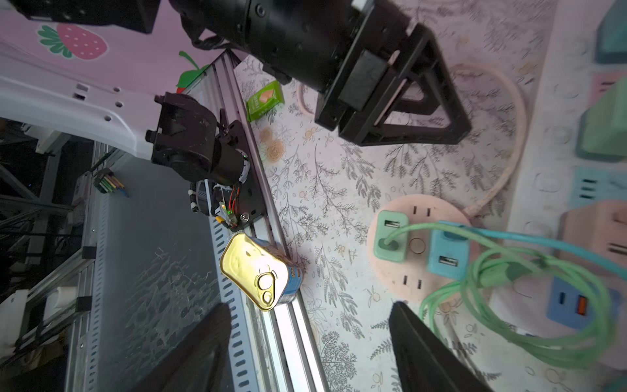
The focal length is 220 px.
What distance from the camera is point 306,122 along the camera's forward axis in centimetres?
36.2

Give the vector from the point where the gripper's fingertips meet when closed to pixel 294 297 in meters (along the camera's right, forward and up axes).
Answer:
(-0.019, 0.194, -0.080)

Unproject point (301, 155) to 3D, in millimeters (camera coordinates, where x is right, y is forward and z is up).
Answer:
(-13, 349, 52)

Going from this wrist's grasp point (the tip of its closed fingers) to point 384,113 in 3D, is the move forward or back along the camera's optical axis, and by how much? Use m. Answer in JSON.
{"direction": "forward", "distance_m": 0.052}

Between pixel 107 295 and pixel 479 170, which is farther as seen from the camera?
pixel 107 295

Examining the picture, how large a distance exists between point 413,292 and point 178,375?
20.7cm

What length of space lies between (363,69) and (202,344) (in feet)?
0.44

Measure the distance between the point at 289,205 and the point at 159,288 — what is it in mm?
302

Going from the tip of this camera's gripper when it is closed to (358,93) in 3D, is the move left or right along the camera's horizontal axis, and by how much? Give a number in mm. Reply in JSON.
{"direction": "right", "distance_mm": 29}

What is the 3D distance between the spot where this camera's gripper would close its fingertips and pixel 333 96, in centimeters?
10.8

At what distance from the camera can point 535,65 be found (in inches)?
9.42

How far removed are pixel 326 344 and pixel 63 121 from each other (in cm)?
35.0

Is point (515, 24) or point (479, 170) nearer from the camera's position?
point (479, 170)

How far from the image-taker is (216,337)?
81 millimetres

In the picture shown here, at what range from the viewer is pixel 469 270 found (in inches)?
6.26

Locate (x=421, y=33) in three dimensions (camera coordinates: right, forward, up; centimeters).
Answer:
(5.6, 11.1, 7.4)

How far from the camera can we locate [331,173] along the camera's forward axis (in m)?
0.32

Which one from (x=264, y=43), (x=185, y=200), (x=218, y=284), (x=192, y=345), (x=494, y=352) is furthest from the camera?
(x=185, y=200)

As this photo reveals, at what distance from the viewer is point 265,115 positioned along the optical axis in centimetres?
41.2

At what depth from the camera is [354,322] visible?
0.829ft

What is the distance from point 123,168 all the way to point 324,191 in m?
0.61

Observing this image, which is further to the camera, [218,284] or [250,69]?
[250,69]

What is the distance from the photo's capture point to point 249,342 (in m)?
0.30

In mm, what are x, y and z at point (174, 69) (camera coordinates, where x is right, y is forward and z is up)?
(-322, 523, 271)

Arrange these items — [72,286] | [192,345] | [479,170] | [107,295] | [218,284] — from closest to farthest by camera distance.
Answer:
[192,345], [479,170], [218,284], [107,295], [72,286]

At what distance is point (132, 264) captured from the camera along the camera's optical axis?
47.0 centimetres

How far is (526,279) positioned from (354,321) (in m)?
0.16
